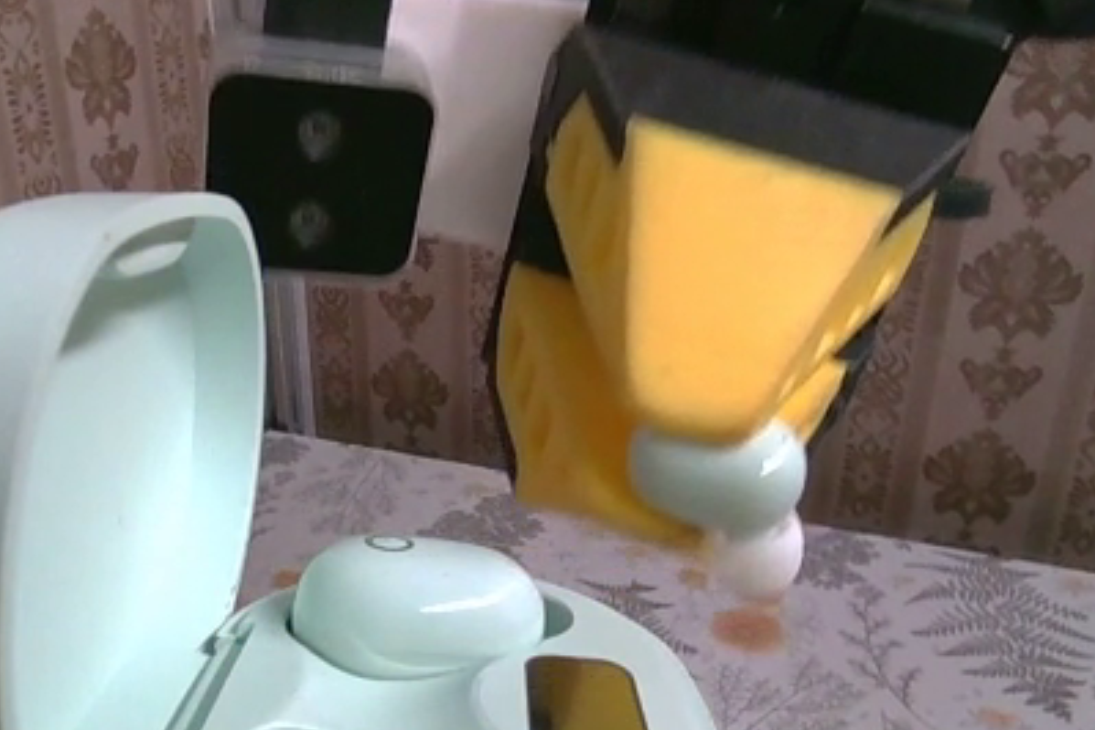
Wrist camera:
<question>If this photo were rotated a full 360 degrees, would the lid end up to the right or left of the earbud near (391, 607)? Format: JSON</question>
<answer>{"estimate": "left"}</answer>
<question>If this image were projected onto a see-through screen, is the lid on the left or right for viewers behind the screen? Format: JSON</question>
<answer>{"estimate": "right"}</answer>
